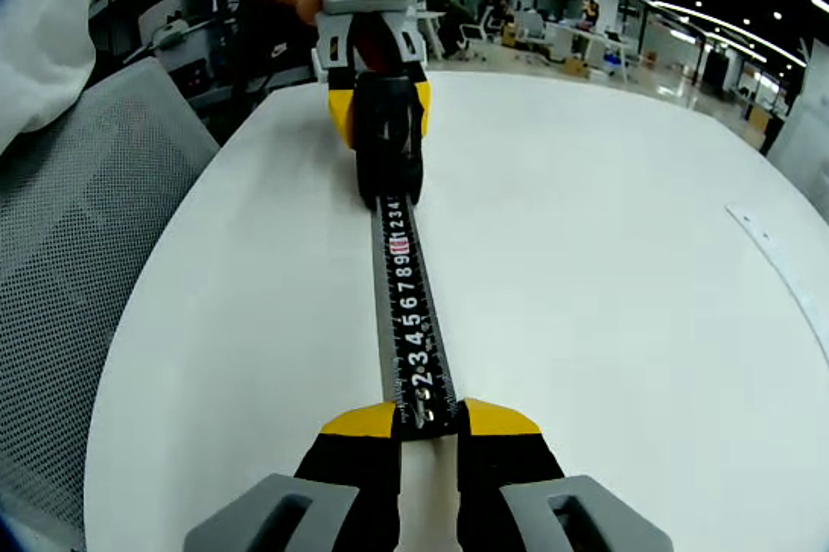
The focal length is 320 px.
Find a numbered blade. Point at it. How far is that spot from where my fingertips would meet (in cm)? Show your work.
Where the fingertips would meet: at (442, 388), depth ~ 12.5 cm
Numbered blade: at (412, 348), depth ~ 13.3 cm
Ahead = object depth - fingertip depth = 13.3 - 12.5 = 0.8 cm
Right of the fingertips ~ -1.2 cm
Down from the fingertips ~ -1.6 cm
Straight-line distance = sqrt(ahead**2 + right**2 + down**2) = sqrt(0.8**2 + (-1.2)**2 + (-1.6)**2) = 2.2 cm
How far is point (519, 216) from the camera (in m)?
0.22
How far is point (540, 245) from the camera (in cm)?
20.0
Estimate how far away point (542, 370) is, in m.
0.14
